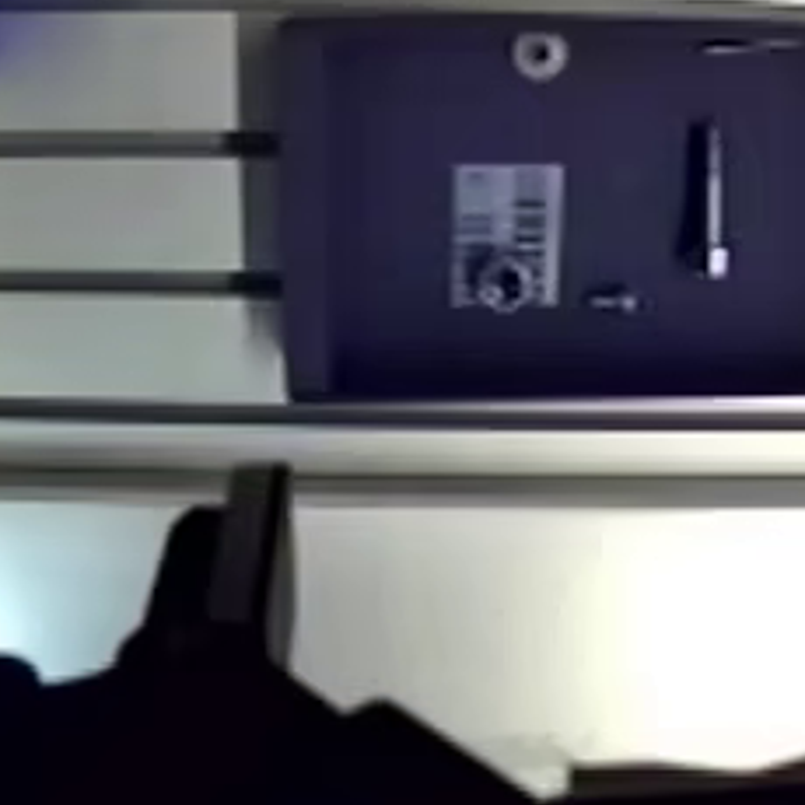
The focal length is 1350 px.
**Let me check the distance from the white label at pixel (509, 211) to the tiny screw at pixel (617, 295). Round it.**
5 cm

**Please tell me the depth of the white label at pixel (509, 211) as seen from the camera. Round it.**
45 cm

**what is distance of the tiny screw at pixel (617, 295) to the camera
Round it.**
46 cm

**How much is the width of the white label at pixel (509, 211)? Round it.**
4 cm

